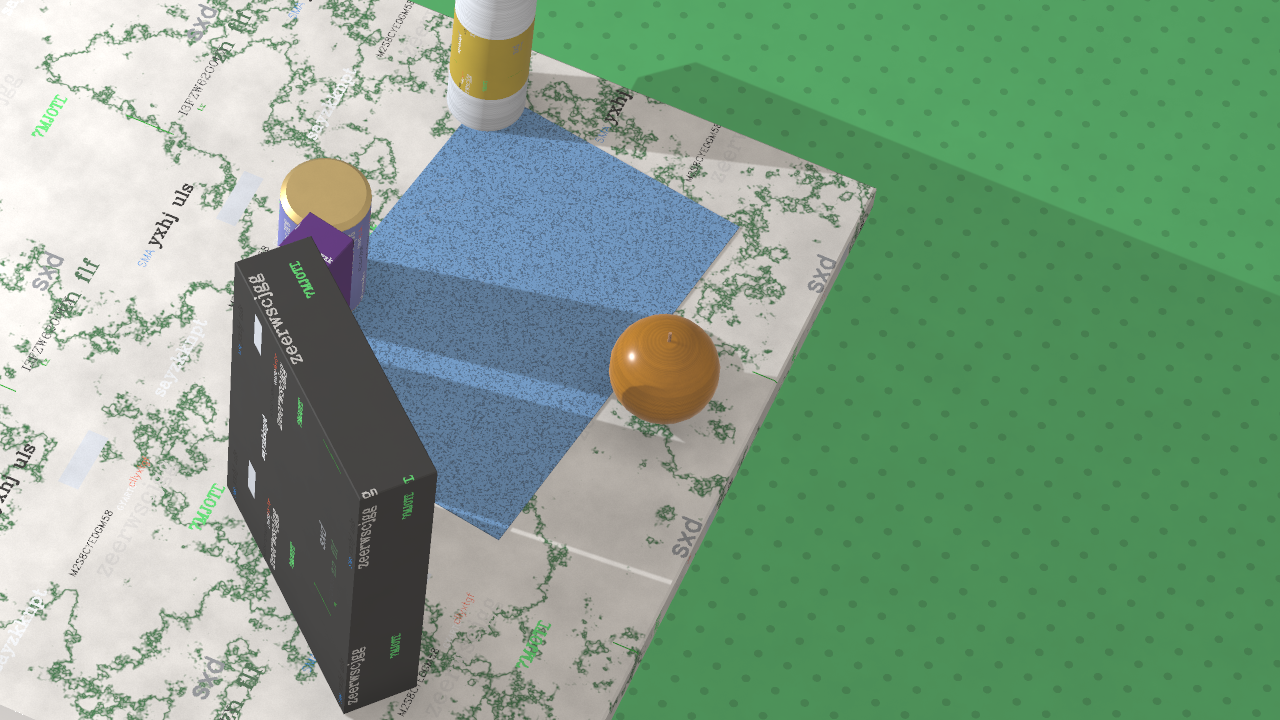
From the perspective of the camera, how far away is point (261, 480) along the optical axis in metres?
3.666

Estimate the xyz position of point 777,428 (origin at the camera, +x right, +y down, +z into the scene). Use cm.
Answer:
(12.9, 6.4, 490.8)

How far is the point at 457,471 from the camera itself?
3.790 m

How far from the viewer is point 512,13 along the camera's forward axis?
384.3cm

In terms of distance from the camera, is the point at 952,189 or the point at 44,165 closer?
the point at 44,165

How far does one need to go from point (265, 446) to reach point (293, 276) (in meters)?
0.152

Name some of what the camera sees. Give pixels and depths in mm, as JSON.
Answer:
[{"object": "box", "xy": [329, 474], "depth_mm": 3485}]

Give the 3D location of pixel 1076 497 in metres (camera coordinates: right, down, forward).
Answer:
(0.408, 0.128, 4.894)

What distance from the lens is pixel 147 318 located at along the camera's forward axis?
3.841m

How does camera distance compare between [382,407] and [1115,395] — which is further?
[1115,395]

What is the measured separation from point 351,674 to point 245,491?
174 mm

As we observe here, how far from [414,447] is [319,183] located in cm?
37.0

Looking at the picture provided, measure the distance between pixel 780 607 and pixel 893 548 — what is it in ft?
0.415

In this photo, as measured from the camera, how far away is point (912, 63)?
515.6cm

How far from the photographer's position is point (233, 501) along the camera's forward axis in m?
3.762

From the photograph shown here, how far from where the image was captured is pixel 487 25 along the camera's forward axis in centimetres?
384.9

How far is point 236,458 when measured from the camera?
3.713 m
